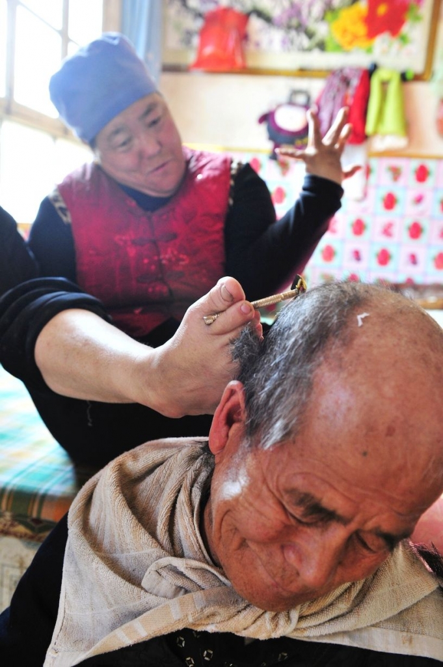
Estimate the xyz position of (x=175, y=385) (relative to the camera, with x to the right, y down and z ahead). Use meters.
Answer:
(-0.07, 0.08, 0.90)

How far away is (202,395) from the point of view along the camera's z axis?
0.90 meters

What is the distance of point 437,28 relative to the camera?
3.89m

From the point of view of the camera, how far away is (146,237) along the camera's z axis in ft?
4.40

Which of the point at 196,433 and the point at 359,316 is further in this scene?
the point at 196,433

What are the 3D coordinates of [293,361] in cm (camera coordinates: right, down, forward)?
(9, 3, 67)

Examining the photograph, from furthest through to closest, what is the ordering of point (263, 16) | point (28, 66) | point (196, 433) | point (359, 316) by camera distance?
point (263, 16) → point (28, 66) → point (196, 433) → point (359, 316)

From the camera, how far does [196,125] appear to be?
424cm

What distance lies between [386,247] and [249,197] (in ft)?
9.79

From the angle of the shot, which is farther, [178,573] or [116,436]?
[116,436]

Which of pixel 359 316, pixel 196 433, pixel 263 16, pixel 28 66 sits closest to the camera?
pixel 359 316

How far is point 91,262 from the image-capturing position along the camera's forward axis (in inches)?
53.4

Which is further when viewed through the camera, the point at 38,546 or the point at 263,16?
the point at 263,16

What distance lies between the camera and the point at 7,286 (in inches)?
49.1

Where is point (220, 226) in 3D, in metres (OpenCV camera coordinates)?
(0.00, -0.26, 1.35)

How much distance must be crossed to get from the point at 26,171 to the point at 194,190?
201 cm

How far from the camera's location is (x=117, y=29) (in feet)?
13.0

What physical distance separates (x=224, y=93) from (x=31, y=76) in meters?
1.59

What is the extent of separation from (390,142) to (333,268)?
0.95 metres

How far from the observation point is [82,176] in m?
1.42

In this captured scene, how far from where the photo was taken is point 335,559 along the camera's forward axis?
25.3 inches

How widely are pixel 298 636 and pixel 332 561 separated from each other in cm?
20

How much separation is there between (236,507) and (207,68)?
158 inches
